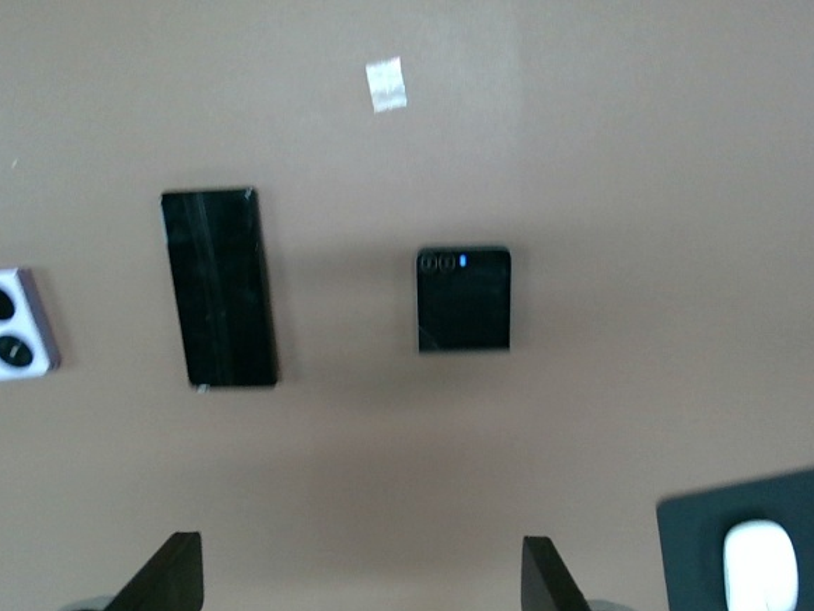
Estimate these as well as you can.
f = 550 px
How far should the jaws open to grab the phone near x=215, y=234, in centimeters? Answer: roughly 7.3 cm
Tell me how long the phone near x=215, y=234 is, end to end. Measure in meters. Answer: roughly 0.153 m
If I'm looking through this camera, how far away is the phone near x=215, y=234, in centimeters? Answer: roughly 40.1 cm
